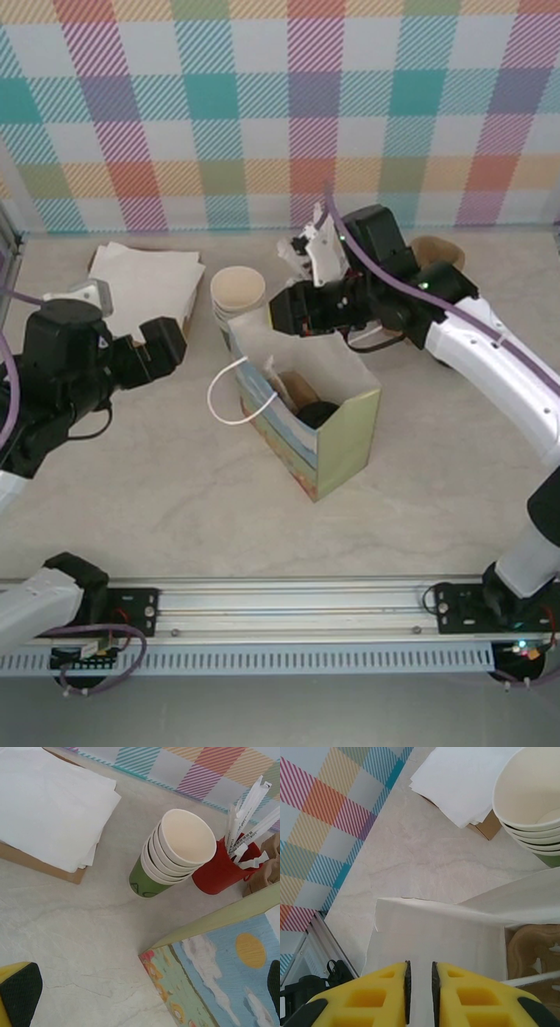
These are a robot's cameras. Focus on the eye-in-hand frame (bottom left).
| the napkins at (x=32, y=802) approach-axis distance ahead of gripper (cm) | 31.1 |
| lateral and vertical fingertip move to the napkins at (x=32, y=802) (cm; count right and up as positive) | [-18.7, +3.2] |
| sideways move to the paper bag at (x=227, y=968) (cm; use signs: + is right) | +7.0 |
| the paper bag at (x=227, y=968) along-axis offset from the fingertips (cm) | 9.5 |
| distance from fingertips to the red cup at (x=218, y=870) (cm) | 38.8 |
